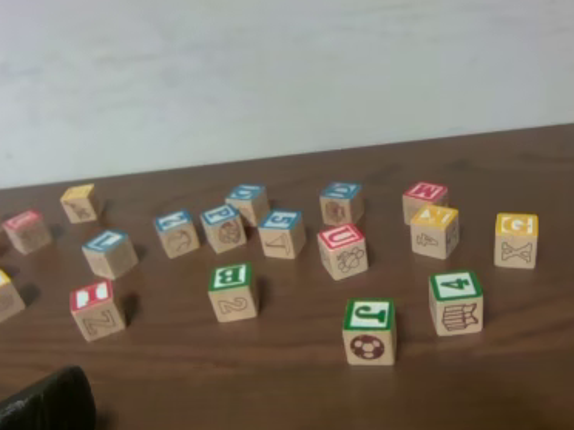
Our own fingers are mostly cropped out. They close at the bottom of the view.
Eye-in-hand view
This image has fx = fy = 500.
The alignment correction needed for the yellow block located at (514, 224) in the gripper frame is 13.3 cm to the right and 8.3 cm down.
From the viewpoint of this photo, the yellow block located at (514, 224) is 37.7 cm away.
